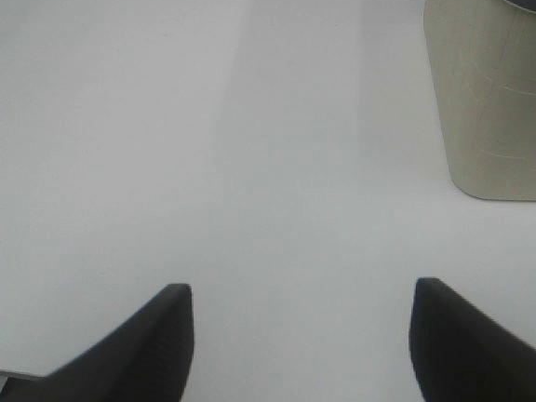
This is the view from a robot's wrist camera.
[request] how much the gripper must go left-right, up-down and front-back for touching the rounded beige bin at <512, 98>?
[reply] Right by 15.3 centimeters, up by 1.8 centimeters and forward by 22.4 centimeters
